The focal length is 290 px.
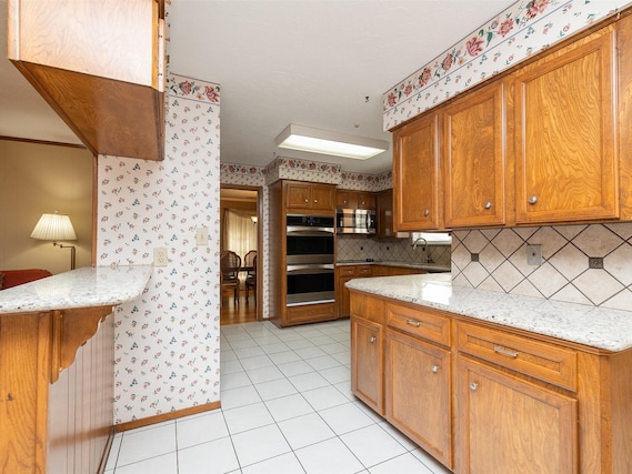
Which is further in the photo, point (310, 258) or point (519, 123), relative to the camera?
point (310, 258)

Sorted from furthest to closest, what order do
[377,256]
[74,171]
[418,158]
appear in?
[377,256] > [74,171] > [418,158]

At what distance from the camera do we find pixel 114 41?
100 centimetres

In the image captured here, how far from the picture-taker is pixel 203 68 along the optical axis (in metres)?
2.01

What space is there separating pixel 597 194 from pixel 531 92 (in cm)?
57

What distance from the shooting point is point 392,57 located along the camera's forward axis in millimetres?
1913

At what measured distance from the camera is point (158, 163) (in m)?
2.01

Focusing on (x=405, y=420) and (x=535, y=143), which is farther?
(x=405, y=420)

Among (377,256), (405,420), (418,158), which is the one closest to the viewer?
(405,420)

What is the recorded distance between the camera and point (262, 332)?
3.98 m

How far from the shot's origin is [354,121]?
115 inches

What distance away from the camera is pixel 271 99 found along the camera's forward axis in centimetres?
246

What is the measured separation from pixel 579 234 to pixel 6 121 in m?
4.89

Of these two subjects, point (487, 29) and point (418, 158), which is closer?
point (487, 29)

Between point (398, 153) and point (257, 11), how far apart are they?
4.18ft

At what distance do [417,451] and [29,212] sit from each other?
4706 mm

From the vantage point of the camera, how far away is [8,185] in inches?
135

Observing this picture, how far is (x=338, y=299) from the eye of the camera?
14.7ft

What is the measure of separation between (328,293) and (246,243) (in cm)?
459

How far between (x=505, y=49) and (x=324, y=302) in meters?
3.54

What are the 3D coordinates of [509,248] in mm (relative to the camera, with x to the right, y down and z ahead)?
(1171, 68, 1790)

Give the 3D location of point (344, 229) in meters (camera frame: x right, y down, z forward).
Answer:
(0.47, -0.12, 4.76)

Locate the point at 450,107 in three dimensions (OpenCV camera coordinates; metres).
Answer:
(0.83, -0.80, 1.82)
